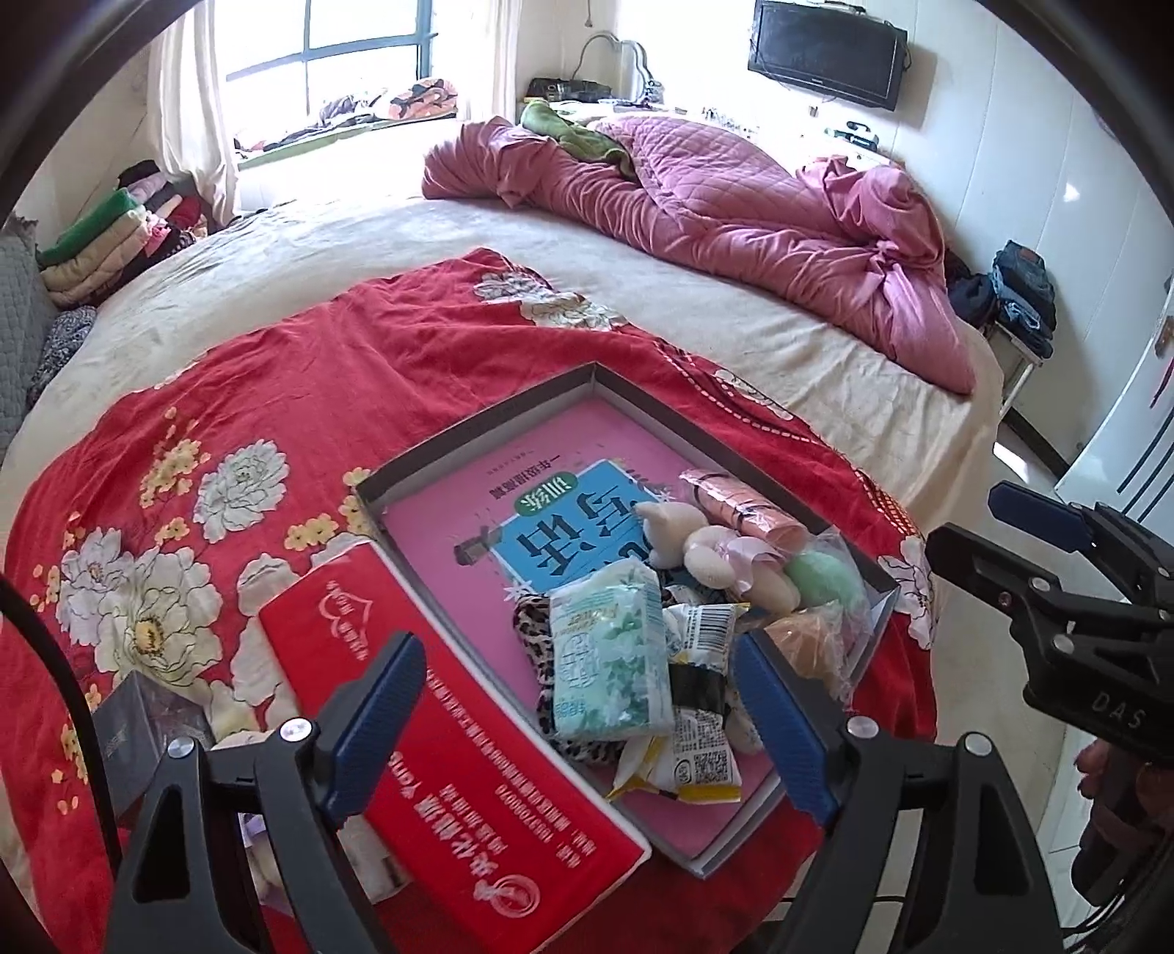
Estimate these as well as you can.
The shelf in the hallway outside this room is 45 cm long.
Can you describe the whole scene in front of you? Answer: I see a bedroom with a large bed covered by a cream sheet and a red floral cloth, on which an open box holds a book, wrapped packets and small soft toys. A pink quilt is bunched up along the far side of the bed, and a window with pale curtains lets in bright light. Clothes are stacked beside the bed, and a second gripper is visible on the right.
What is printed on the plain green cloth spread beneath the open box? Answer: The cloth is red, with printed flowers.
Find the true width of the green tissue pack at (608, 654). Measure in inches. Number only. Answer: 2.1
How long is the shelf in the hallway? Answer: The hallway shelf is 45 cm long.
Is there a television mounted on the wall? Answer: Yes, a black television is mounted on the wall.
